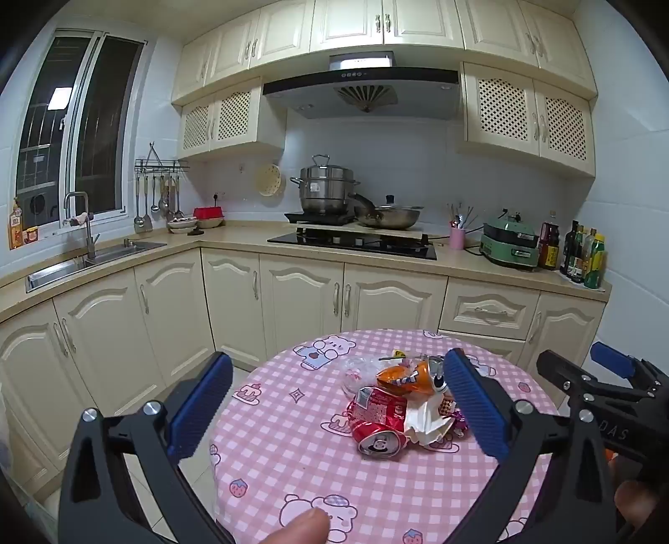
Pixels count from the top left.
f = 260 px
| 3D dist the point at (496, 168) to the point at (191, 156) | 198.6 cm |
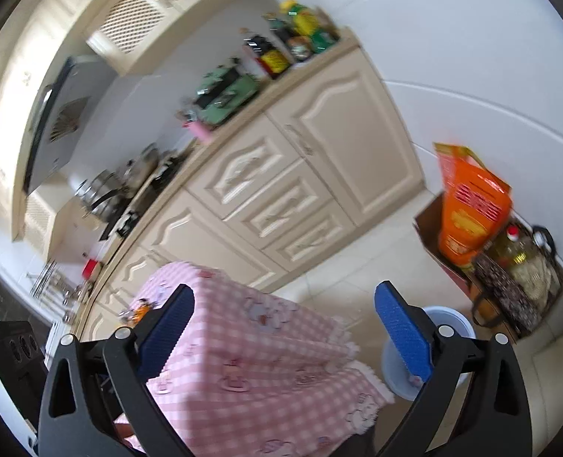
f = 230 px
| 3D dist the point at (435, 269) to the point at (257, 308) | 74.4 cm |
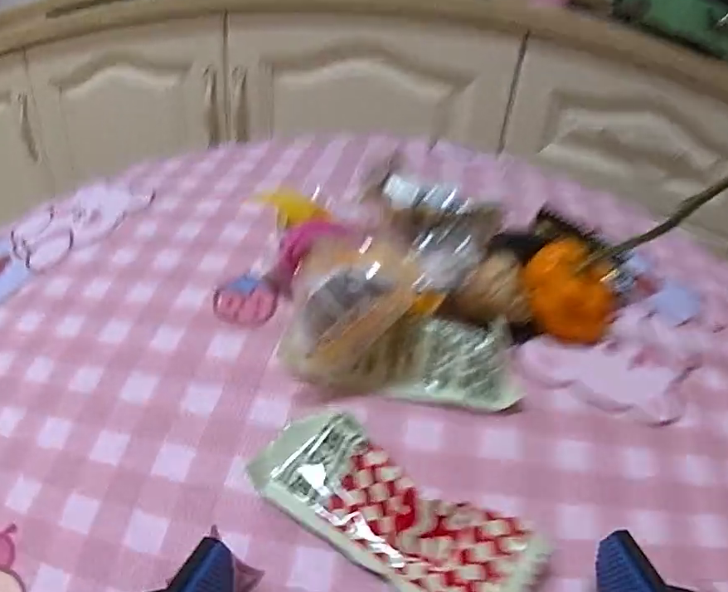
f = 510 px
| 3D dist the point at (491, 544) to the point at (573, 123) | 66.8 cm |
